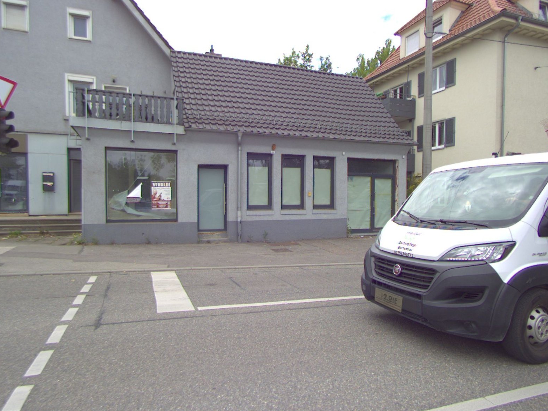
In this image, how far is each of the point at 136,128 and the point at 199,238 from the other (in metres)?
3.75

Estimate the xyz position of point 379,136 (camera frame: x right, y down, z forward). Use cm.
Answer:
(399, -249, 1334)

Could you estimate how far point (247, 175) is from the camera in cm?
1184

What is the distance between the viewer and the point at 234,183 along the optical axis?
37.4ft

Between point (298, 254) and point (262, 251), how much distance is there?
3.23 feet

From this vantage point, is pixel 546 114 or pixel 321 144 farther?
pixel 546 114

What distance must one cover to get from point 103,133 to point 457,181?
9.07 metres

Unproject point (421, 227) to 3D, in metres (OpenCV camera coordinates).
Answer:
(1.70, 0.25, 4.08)

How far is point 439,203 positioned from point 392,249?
1.78m

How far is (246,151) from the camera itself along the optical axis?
11.8m

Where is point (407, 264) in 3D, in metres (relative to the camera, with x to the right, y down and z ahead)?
(1.51, 0.64, 4.00)

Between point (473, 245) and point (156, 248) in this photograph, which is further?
point (156, 248)

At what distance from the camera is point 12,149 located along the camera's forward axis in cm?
1237

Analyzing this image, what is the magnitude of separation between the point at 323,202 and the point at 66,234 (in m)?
8.65

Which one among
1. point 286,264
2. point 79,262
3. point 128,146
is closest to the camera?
point 79,262

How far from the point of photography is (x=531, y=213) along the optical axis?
3.57 meters

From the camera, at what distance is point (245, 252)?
9130 mm

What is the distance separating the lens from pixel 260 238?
1179 centimetres

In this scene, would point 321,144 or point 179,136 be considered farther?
point 321,144

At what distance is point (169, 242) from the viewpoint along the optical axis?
10.1 metres

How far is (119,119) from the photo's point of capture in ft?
32.1

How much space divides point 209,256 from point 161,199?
10.7 feet

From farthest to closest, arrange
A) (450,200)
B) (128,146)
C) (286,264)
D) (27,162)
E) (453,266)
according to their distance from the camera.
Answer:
(27,162) → (128,146) → (286,264) → (450,200) → (453,266)
